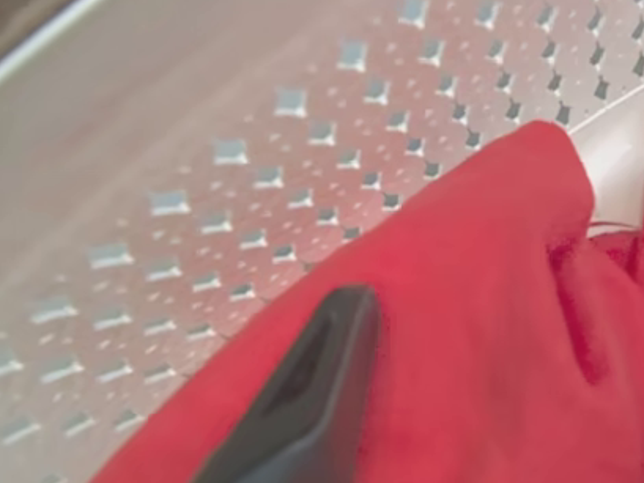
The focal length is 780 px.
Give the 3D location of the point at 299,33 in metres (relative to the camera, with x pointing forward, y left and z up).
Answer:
(0.122, 0.003, 0.031)

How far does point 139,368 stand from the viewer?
0.548 ft

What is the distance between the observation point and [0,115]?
4.17 inches

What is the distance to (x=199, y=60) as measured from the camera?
0.116 meters

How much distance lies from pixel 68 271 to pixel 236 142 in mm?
33

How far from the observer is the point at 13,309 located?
13.5cm

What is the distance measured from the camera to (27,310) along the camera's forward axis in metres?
0.137

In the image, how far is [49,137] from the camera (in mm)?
113

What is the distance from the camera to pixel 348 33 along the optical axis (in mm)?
127

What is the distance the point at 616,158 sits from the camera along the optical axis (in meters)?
0.189

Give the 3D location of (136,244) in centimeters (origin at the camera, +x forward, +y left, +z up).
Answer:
(14.0, 2.9, -0.1)

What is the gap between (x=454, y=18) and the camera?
5.39 inches

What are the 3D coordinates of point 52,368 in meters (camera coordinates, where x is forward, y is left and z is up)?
(0.150, 0.045, -0.022)
